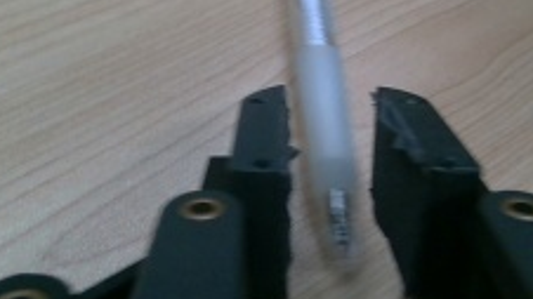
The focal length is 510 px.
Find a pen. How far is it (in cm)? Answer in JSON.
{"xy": [324, 109], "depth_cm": 11.9}
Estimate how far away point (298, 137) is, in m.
0.123
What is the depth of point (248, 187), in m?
0.074
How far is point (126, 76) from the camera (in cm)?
12.7
